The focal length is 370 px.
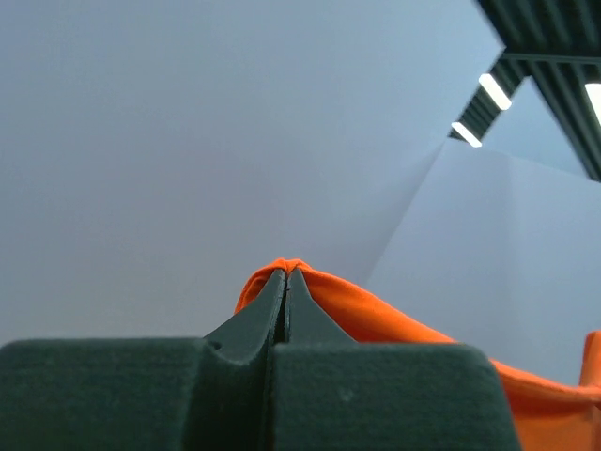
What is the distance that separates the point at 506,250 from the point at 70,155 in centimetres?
93.0

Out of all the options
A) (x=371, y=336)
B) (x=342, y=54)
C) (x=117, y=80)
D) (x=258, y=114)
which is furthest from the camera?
(x=342, y=54)

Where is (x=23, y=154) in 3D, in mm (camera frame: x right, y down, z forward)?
(-367, -99, 476)

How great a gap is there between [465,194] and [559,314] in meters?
0.370

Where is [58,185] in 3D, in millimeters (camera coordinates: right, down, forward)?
(-346, -63, 516)

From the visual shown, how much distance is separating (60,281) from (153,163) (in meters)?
0.236

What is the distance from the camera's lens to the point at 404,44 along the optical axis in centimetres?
79.9

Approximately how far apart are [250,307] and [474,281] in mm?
960

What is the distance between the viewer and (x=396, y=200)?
3.412 ft

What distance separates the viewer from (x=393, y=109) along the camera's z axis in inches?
34.29

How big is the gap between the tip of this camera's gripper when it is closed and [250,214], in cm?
61.0

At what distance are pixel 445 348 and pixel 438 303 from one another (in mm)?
1031

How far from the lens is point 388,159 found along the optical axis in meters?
0.941

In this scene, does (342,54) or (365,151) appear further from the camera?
(365,151)

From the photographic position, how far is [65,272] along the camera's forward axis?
22.49 inches

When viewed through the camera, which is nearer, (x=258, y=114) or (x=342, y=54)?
(x=258, y=114)

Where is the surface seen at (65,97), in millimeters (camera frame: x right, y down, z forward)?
(-314, -175, 480)

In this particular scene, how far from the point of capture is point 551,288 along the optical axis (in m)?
0.818

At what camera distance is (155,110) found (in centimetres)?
55.7

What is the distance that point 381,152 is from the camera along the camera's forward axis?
914 mm

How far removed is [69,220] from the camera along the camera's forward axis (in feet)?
1.782

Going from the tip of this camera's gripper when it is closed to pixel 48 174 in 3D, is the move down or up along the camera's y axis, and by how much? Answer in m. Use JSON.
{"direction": "up", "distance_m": 0.096}

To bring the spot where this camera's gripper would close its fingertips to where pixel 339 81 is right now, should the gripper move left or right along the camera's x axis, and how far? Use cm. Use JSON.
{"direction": "right", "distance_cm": 8.0}

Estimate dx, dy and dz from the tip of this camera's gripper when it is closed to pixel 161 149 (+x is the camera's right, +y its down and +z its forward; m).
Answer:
(-0.219, -0.147, 0.437)

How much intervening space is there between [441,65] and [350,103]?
0.304 meters

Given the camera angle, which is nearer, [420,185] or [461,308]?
[461,308]

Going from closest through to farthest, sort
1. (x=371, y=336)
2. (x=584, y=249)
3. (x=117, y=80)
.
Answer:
(x=371, y=336)
(x=117, y=80)
(x=584, y=249)
